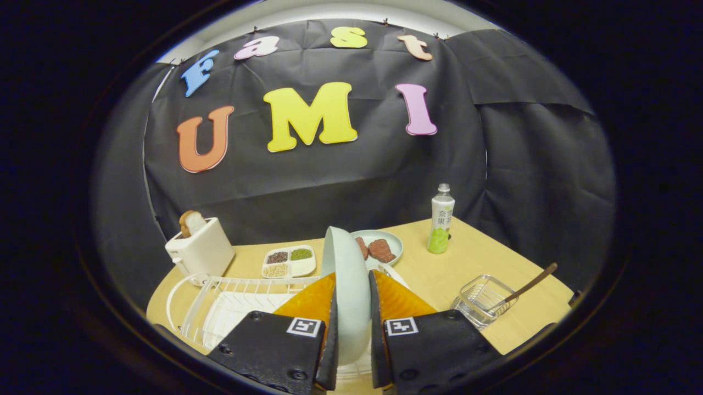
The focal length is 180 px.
Operator: Work out how far the basket at (483, 300) is from point (239, 193).
a: 85.8 cm
b: 121.5 cm
Robot: a
Operator: Tell me the distance between the camera and the plate at (347, 285).
a: 2.3 cm
b: 10.7 cm
c: 4.9 cm
d: 23.2 cm
Robot: b
Operator: ok so the dish at (391, 241) and the basket at (483, 300), which one is further away from the camera in this shot
a: the dish
b: the basket
Robot: a
